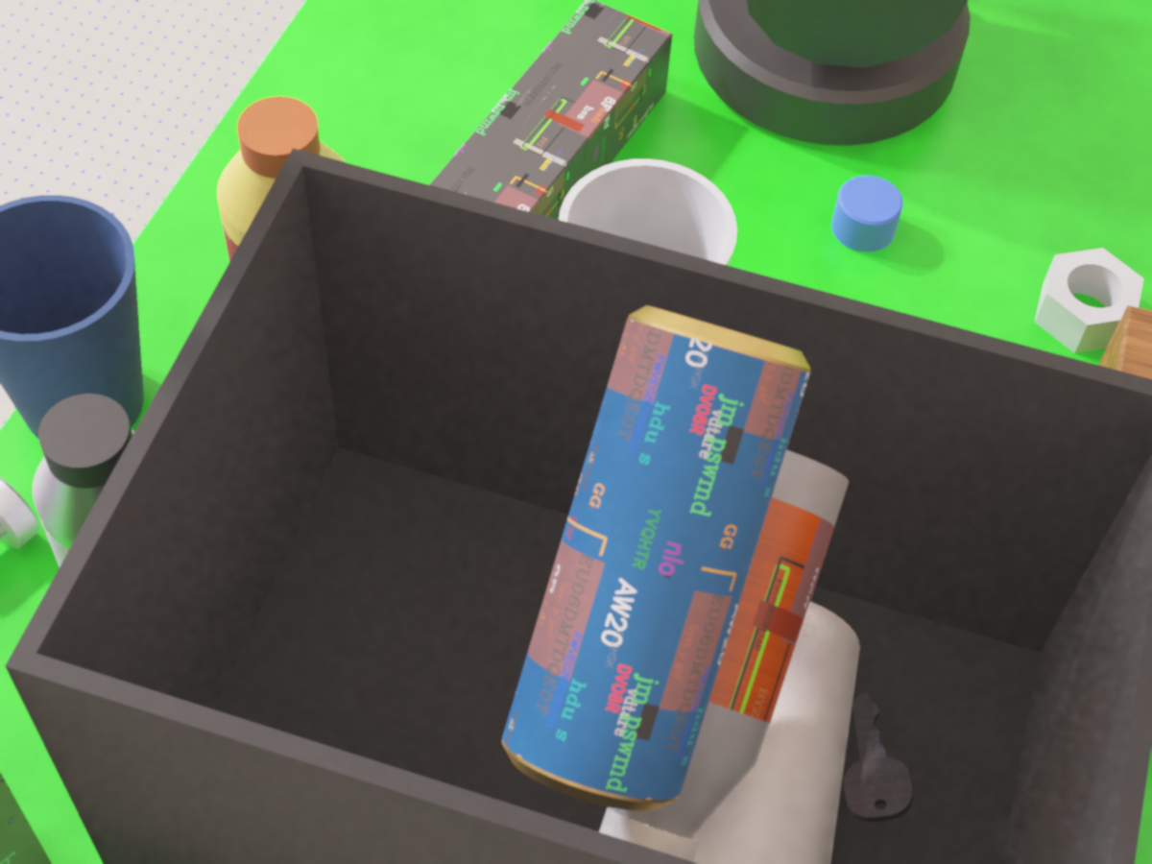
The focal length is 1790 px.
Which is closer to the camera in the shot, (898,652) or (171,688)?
(171,688)

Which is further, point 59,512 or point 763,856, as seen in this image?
point 59,512

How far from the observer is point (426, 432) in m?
0.694

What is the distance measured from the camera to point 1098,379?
550 mm

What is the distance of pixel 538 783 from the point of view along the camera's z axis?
0.646 m

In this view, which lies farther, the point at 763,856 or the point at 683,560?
the point at 763,856

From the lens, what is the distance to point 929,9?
76.9 cm

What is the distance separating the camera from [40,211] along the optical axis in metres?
0.683

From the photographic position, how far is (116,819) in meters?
0.559

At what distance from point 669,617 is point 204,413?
17.1 cm

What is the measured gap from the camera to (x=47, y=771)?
2.112 feet

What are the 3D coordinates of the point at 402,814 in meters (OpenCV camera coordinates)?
(-0.046, 0.102, 0.478)

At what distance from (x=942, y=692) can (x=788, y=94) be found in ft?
0.942

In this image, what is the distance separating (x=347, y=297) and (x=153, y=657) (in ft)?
0.479

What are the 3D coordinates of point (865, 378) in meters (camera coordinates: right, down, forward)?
(0.095, -0.017, 0.584)

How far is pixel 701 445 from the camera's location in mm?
476

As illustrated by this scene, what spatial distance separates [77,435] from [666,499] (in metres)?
0.227

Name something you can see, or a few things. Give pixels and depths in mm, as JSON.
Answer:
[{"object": "cylinder", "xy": [867, 213], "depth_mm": 782}, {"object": "cup", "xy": [59, 291], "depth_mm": 714}]
